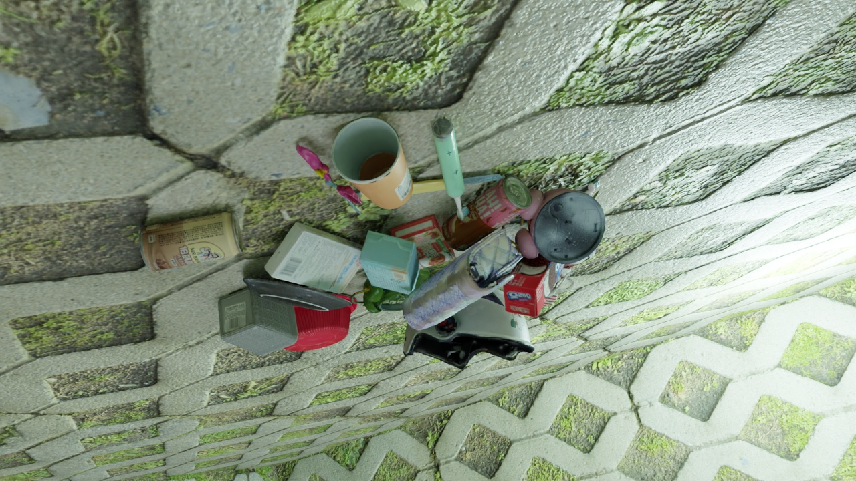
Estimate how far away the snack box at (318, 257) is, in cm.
93.0
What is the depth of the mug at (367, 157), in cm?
72.8
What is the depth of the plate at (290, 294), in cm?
99.6
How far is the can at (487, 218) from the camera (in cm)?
93.2
